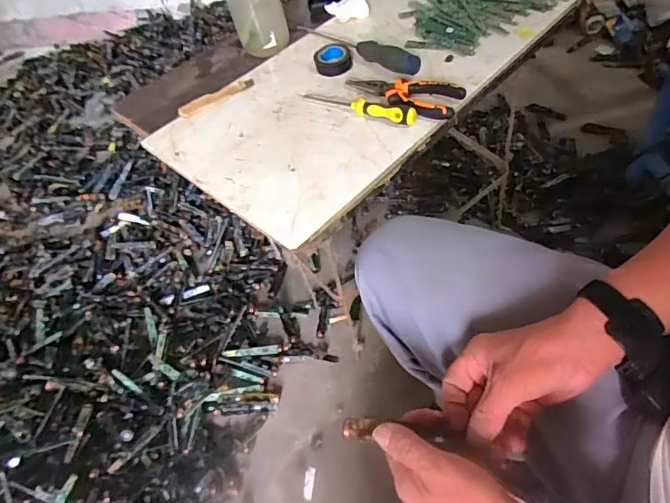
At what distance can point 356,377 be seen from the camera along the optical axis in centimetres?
88.6

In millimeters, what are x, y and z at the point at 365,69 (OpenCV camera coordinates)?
(43, -251, 664)

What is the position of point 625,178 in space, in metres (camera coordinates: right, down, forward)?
(0.626, -0.157, 0.973)

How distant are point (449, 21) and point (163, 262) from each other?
0.76m

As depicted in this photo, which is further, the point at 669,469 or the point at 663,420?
the point at 663,420

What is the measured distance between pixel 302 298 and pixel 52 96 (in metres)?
1.01

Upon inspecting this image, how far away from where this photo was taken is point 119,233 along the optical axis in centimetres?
111.2

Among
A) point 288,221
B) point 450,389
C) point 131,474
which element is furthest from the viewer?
point 131,474

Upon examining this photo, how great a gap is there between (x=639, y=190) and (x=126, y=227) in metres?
1.11

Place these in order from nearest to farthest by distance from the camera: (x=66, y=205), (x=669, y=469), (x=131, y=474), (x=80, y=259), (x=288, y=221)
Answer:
(x=669, y=469) → (x=288, y=221) → (x=131, y=474) → (x=80, y=259) → (x=66, y=205)

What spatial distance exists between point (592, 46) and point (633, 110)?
0.23m

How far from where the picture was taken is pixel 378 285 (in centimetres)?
48.3

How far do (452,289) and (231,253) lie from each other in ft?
2.34

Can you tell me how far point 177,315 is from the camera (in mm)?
1015

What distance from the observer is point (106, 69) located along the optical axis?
4.808 ft

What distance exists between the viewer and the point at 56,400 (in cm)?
85.4

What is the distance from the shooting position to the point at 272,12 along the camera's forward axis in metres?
0.69

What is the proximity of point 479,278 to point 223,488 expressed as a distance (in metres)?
0.59

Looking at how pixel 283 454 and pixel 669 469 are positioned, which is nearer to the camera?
pixel 669 469

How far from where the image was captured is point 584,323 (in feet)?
1.11

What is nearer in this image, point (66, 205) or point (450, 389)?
point (450, 389)

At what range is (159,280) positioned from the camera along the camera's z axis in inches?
41.88

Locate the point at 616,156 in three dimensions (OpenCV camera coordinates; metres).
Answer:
(0.630, -0.213, 1.014)
